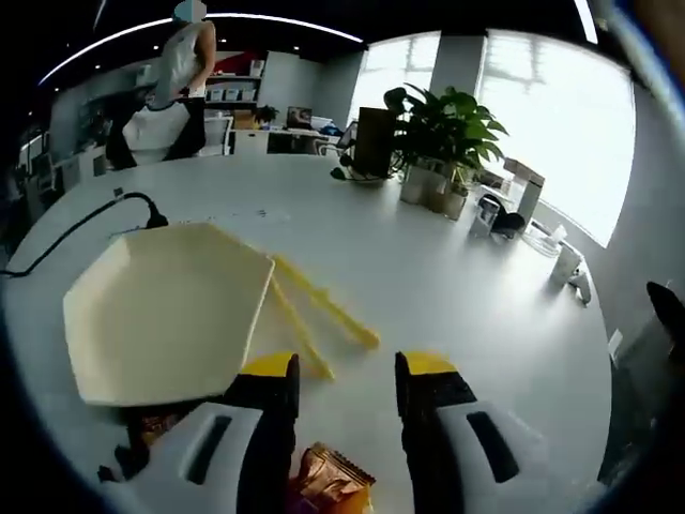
I need to know which is nearer the camera, the point at (188, 203) or the point at (188, 256).
(1) the point at (188, 256)
(2) the point at (188, 203)
Answer: 1
What's the 3D distance the point at (188, 256) to the point at (293, 281)?
(1) 11.7 centimetres
(2) 4.3 centimetres
(3) 7.1 centimetres
(4) 19.3 centimetres
Answer: 1
How far from the camera would you say the point at (234, 101) is?
(1) 168.5 centimetres
(2) 311.0 centimetres
Answer: 2
